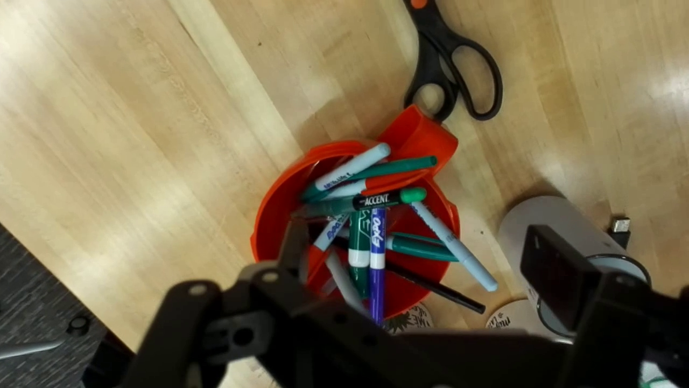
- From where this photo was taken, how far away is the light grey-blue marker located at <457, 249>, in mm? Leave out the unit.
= 257
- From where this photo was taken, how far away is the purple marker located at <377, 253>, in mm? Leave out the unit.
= 291
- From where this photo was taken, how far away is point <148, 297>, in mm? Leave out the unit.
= 414
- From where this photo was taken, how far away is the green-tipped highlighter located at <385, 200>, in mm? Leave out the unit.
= 259
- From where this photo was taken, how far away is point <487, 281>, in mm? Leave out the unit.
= 243
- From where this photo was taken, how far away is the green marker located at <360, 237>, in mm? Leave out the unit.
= 294
